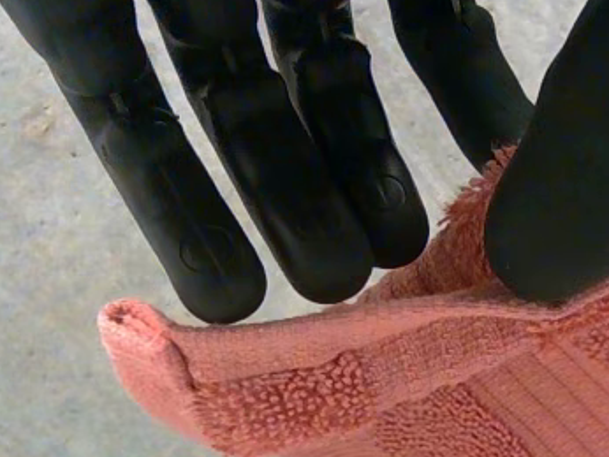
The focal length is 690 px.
[request] For this image, determine the depth of point column 433, row 192. (Unit: metres) Roughly is fine.
[reply] Roughly 0.70 m.
[request] What distance separates point column 377, row 69 from the camera, in metres? Roughly is fine.
[reply] Roughly 0.70 m.
[request] please estimate depth for point column 81, row 412
(Unit: metres) Roughly is fine.
[reply] Roughly 0.65 m.
[request] camera to point column 108, row 369 distance pls
(Unit: metres) Roughly is fine.
[reply] Roughly 0.65 m.
